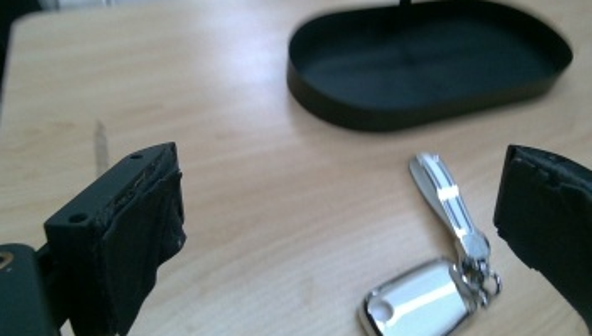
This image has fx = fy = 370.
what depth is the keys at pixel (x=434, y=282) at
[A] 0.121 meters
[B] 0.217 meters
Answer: B
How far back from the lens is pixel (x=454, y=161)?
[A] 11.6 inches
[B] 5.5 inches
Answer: A
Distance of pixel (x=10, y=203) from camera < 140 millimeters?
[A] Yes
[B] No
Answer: B
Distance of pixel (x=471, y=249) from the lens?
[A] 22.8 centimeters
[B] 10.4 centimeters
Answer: A
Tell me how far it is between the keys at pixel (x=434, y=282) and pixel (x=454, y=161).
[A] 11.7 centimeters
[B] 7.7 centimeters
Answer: A
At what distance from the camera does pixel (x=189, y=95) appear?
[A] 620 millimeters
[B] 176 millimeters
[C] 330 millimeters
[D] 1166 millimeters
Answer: C
